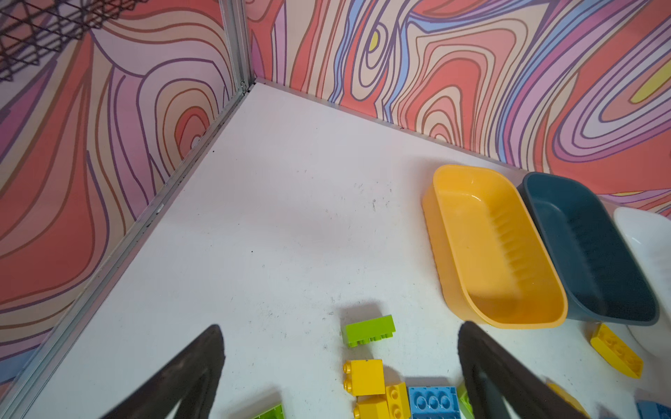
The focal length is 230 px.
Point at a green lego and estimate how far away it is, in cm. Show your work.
Position in the image: (374, 329)
Edge pixels: (342, 337), (394, 325)
Size in pixels = sqrt((394 - 342)^2 + (337 - 325)^2) = 53 px
True size ≈ 6.8 cm
Depth = focal length * true size / size in pixels = 230 * 6.8 / 53 = 29.5 cm
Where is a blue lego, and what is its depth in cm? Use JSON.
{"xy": [434, 402], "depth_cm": 29.2}
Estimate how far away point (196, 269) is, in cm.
32.1
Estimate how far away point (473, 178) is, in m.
0.437
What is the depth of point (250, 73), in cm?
54.5
